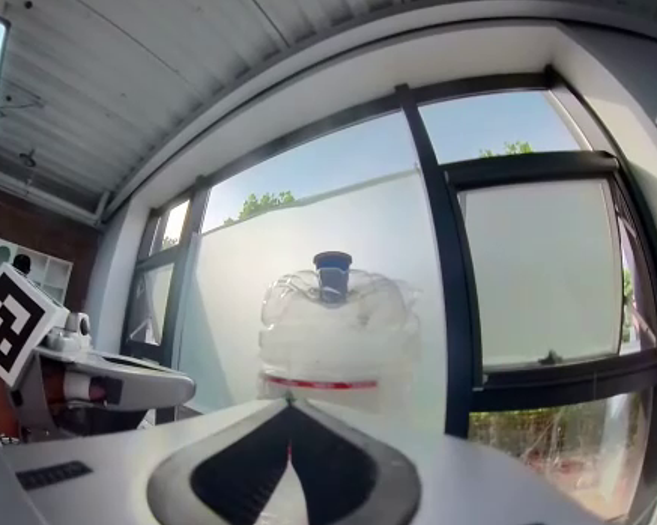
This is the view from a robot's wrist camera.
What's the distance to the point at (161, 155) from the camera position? 1585 mm
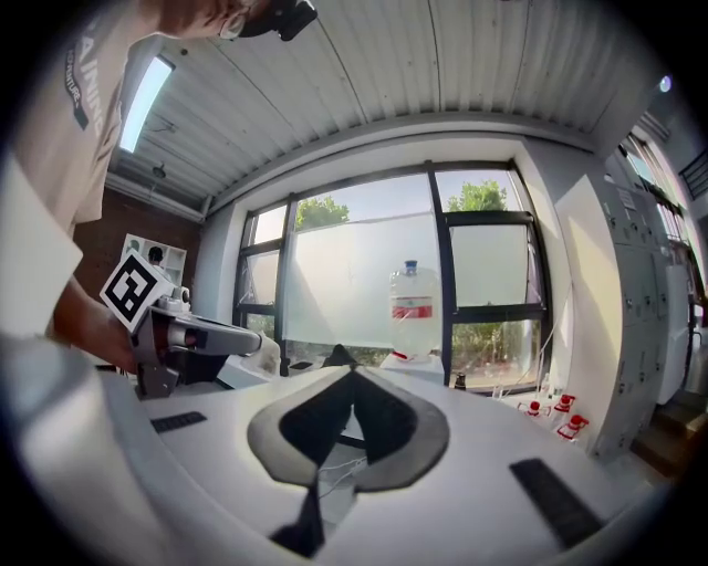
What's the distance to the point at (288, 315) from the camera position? 1792 mm
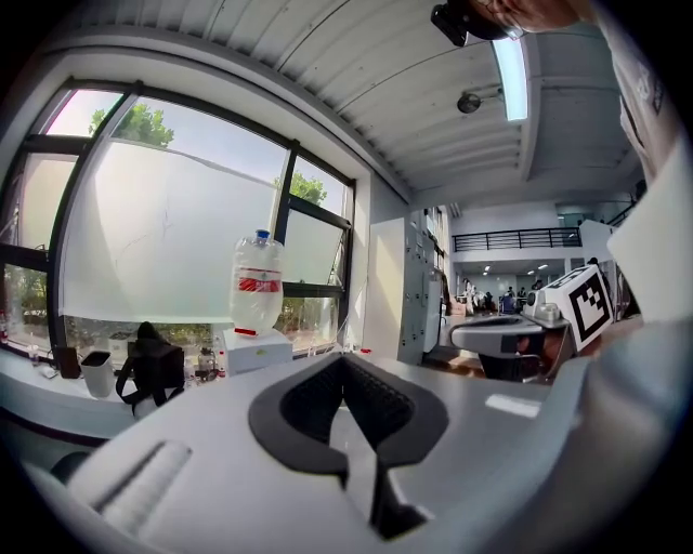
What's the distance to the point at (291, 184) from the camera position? 1483 mm
